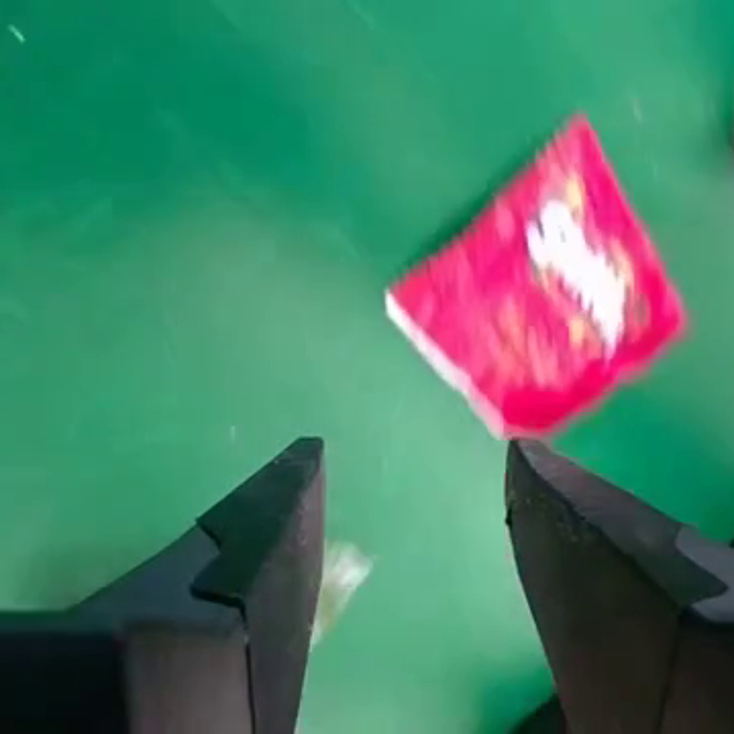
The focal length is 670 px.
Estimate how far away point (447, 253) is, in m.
0.18
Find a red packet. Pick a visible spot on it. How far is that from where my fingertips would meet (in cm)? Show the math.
Where the fingertips would meet: at (434, 476), depth: about 10.9 cm
Red packet: at (539, 315), depth: about 19.8 cm
Ahead = object depth - fingertip depth = 19.8 - 10.9 = 8.9 cm
Right of the fingertips: about 4.0 cm
Down from the fingertips: about -3.3 cm
Total distance = sqrt(ahead^2 + right^2 + down^2) = sqrt(8.9^2 + 4.0^2 + (-3.3)^2) = 10.3 cm
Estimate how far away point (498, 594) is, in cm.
26.7
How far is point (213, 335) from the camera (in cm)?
17.2
